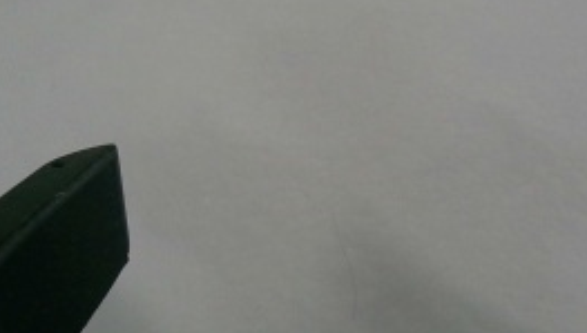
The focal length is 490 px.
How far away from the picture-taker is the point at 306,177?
6.35 inches

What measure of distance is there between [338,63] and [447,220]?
0.07 metres

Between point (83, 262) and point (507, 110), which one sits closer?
point (83, 262)

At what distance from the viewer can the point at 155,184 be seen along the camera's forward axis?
6.43 inches

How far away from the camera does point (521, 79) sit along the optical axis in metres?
0.17

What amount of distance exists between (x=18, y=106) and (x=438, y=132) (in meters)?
0.15

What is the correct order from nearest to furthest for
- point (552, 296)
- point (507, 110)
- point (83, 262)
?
point (83, 262) < point (552, 296) < point (507, 110)

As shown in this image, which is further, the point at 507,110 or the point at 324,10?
the point at 324,10

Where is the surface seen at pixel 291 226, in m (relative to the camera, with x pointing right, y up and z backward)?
(-0.001, -0.019, -0.156)

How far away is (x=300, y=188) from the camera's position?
0.16m

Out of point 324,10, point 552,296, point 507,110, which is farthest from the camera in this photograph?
point 324,10

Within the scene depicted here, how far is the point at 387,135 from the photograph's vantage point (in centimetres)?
16.6

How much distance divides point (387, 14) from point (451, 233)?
0.09m

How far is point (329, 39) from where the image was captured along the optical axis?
182 millimetres

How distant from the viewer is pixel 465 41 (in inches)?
7.03

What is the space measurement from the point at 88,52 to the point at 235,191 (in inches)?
3.22

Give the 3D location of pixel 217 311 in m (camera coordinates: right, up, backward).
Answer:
(-0.022, -0.043, -0.147)

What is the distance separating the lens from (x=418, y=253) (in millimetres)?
150

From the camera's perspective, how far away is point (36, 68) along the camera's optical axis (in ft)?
0.60

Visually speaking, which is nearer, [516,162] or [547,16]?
[516,162]

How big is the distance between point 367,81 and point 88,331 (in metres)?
0.12

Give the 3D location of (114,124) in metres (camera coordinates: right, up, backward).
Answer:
(-0.063, 0.015, -0.173)

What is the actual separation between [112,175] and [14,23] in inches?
5.58
